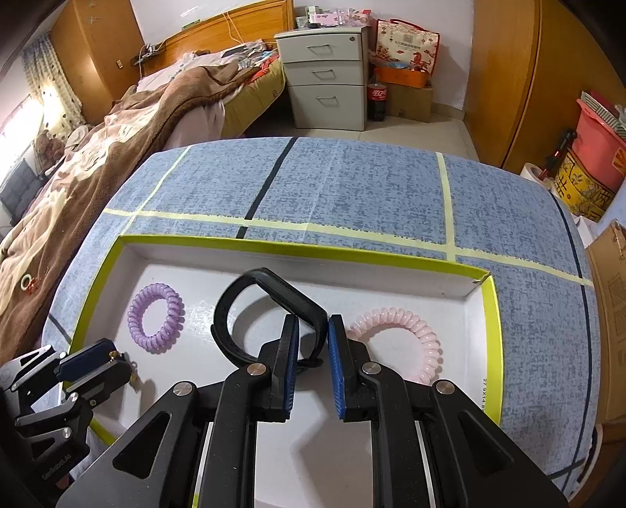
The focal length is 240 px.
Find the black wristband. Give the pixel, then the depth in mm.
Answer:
[270, 309], 144 mm

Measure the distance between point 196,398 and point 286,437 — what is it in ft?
0.226

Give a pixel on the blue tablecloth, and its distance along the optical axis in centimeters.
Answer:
[352, 184], 18.9 centimeters

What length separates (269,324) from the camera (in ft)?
0.455

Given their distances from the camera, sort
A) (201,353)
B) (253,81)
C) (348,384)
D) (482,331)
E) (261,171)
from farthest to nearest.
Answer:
(253,81) > (261,171) > (201,353) > (482,331) > (348,384)

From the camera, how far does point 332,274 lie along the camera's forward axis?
0.451ft

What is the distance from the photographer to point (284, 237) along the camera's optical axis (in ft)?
0.562

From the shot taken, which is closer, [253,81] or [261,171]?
[261,171]

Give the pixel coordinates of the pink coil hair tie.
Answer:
[407,340]

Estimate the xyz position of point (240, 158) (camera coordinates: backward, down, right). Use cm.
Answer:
(-23.6, -11.3, -7.7)

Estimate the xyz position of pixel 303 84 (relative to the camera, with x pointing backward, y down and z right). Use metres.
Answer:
(-0.947, -0.878, -0.039)

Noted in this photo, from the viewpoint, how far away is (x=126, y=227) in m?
0.212

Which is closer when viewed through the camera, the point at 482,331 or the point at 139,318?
the point at 482,331

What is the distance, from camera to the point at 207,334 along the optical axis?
5.49 inches

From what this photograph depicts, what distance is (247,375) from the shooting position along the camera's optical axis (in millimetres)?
73

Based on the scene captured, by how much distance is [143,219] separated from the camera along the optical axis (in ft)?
0.697

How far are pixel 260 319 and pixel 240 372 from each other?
0.068 meters

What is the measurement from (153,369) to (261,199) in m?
0.160

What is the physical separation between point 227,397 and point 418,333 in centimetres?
10.5

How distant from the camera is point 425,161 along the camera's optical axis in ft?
0.643
